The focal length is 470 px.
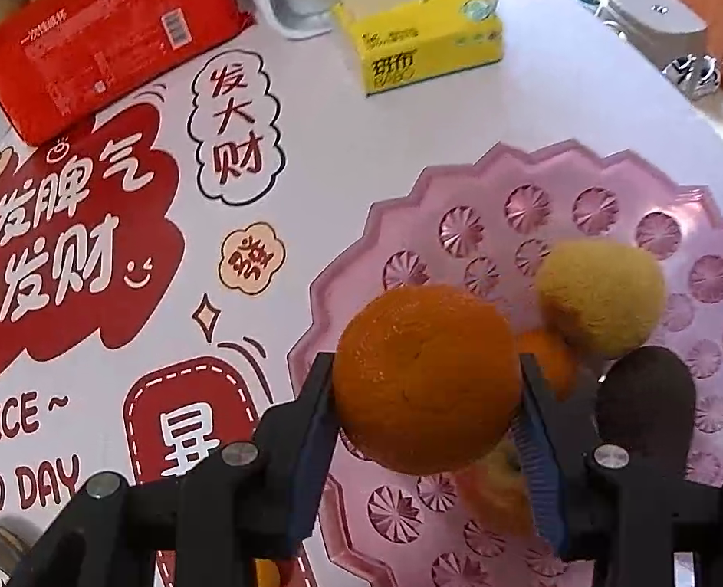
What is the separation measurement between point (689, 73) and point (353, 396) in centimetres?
163.3

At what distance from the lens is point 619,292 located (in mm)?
194

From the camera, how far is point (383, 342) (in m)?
0.097

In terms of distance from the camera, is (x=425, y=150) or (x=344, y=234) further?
(x=425, y=150)

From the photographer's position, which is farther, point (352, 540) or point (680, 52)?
point (680, 52)

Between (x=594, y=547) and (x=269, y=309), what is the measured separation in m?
0.261

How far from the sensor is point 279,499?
76 millimetres

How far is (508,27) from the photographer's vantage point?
1.362 ft

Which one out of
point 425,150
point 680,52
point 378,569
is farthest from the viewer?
point 680,52

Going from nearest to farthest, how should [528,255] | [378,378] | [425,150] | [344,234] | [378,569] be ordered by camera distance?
[378,378] < [378,569] < [528,255] < [344,234] < [425,150]

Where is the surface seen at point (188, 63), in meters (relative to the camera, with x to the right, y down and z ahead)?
(-0.197, -0.244, 0.450)

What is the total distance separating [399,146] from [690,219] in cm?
22.1

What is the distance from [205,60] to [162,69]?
0.050 meters

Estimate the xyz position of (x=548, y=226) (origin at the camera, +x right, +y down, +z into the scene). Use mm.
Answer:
(111, -39, 264)

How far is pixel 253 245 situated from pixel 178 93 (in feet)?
0.737

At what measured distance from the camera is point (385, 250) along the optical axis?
24.4 cm

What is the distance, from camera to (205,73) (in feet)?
1.427

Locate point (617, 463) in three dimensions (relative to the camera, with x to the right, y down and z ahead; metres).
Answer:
(0.045, 0.032, 0.072)

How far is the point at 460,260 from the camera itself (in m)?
0.263

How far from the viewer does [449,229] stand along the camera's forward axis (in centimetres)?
25.8

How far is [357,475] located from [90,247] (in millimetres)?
293

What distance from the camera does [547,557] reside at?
0.632 feet

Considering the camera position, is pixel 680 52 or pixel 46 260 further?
pixel 680 52
